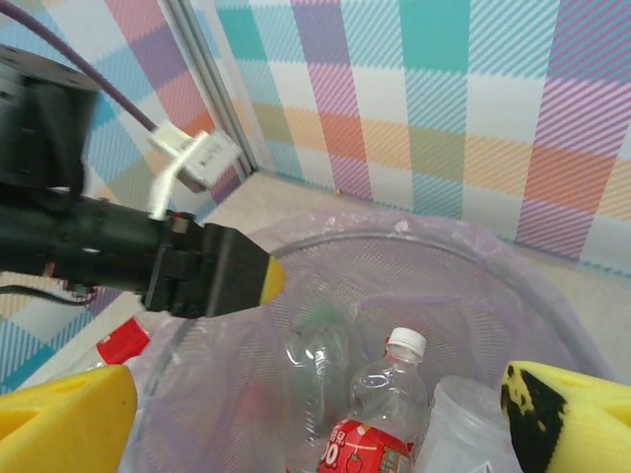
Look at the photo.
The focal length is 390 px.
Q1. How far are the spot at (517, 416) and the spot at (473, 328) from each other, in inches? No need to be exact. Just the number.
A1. 8

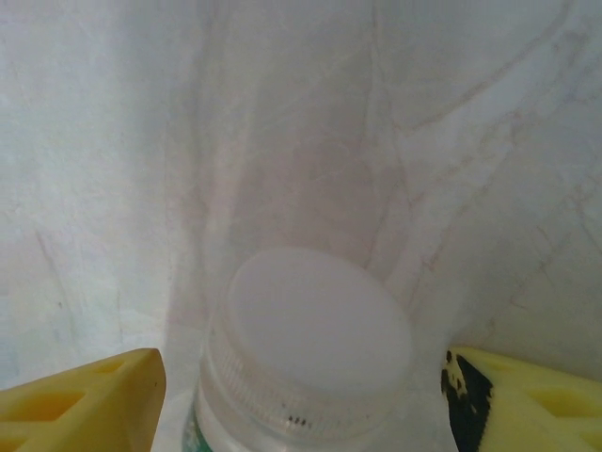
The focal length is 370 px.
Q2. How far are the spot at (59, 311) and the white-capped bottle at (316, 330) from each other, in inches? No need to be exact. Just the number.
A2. 7

